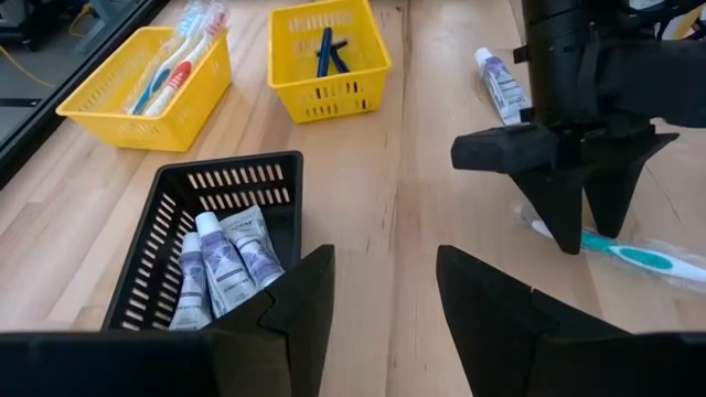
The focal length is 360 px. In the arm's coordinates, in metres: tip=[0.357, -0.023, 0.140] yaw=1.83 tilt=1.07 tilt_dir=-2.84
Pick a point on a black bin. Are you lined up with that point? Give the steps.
Black bin: at (285, 223)
Spot straight below the gripper: (389, 387)
Error right in the picture ≈ -0.079 m
Error up in the picture ≈ 0.122 m
Picture right, in the arm's axes = (cos(yaw), sin(yaw)) = (cos(1.83), sin(1.83)) = (-0.256, 0.967)
Picture up, in the arm's axes = (-sin(yaw), cos(yaw)) = (-0.967, -0.256)
Move = error right × picture right + error up × picture up = -0.079 × (-0.256, 0.967) + 0.122 × (-0.967, -0.256) = (-0.098, -0.108) m
Goal = tip + move = (0.357, -0.023) + (-0.098, -0.108) = (0.259, -0.131) m
Length of the move = √((-0.098)² + (-0.108)²) = 0.146 m
Lined up (within 0.02 m)? 0.146 ≥ 0.02, so no
